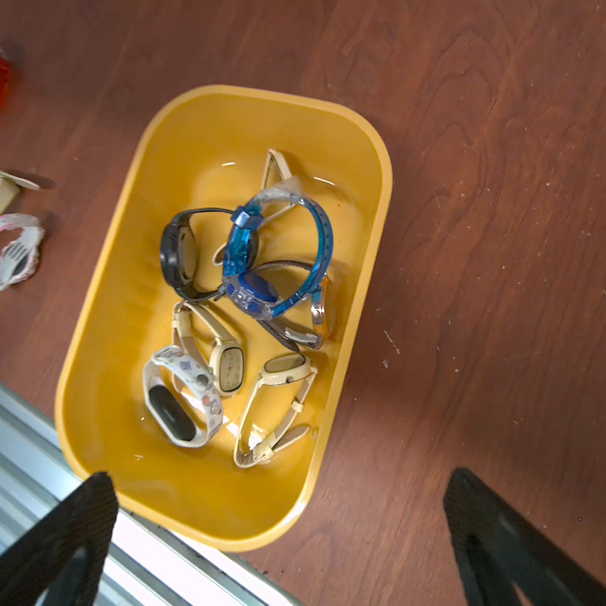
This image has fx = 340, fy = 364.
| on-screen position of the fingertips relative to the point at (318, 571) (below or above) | Above |
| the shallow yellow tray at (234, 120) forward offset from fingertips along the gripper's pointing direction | 20 cm |
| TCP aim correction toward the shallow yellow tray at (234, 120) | Left by 4 cm, up by 8 cm |
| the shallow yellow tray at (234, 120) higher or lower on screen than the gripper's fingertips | Higher |
